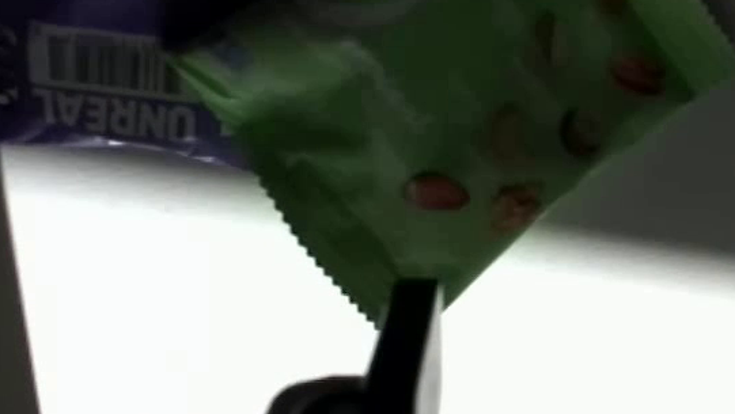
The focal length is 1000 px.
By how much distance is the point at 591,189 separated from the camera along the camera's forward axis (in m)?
0.24

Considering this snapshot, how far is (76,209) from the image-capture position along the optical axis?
0.797ft

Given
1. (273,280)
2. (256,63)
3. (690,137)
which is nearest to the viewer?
(256,63)

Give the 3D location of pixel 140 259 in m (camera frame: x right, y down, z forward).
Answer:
(-0.053, 0.013, 0.249)

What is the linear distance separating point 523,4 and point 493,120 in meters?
0.02

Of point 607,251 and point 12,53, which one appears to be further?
point 607,251

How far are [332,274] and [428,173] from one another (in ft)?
0.11

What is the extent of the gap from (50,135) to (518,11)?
99mm

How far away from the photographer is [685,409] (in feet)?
0.87

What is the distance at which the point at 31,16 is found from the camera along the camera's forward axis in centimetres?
20.6

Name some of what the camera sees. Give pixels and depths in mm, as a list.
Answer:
- purple sachet (65, 52): 209 mm
- green sachet (473, 31): 198 mm

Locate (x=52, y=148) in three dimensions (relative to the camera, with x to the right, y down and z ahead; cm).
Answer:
(-6.9, -1.3, 23.6)

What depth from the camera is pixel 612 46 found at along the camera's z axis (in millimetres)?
210

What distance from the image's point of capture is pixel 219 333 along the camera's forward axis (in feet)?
0.85

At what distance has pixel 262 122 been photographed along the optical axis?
0.695 feet

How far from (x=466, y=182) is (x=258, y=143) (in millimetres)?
44

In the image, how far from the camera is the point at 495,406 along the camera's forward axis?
0.27m

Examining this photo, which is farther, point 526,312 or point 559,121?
point 526,312
